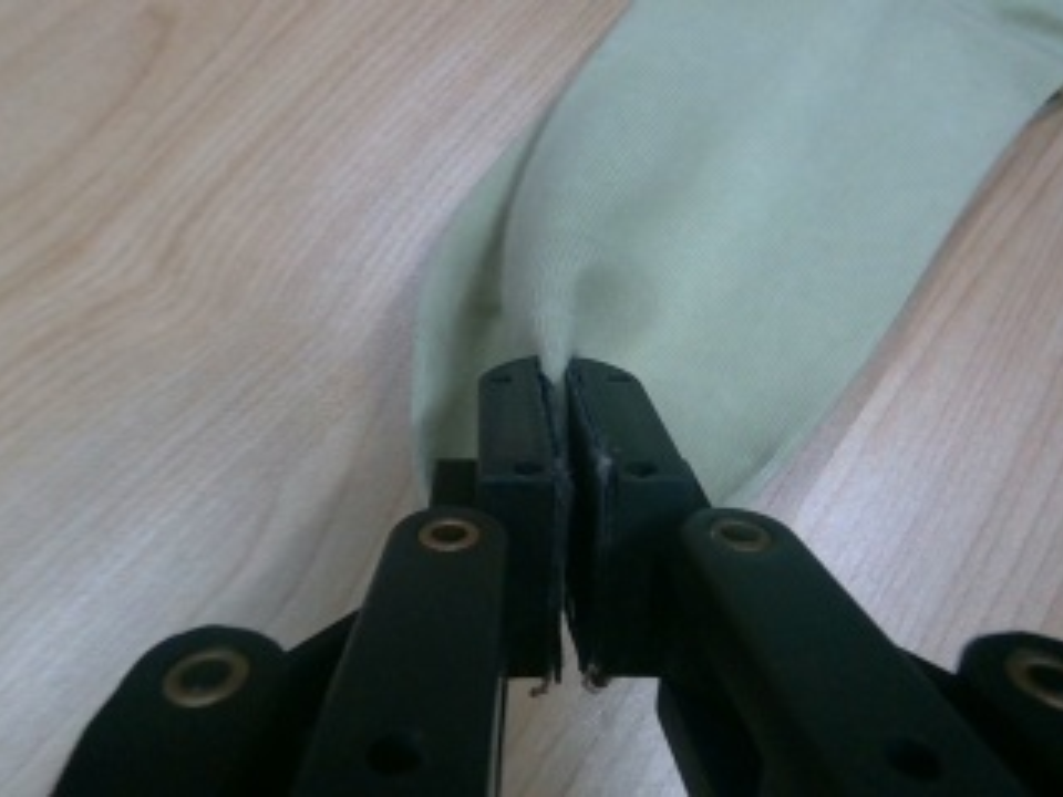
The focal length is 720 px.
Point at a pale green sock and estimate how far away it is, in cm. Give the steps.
Location: (692, 240)
Endpoints: (581, 70), (884, 328)
Span in the image = sqrt((884 - 581)^2 + (328 - 70)^2) = 398 px
Actual span ≈ 8.1 cm
Distance = focal length * actual span / span in the image = 720 * 8.1 / 398 = 14.7 cm
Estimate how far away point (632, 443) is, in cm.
8.5
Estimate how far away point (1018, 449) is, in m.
0.14
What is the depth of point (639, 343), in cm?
12.4
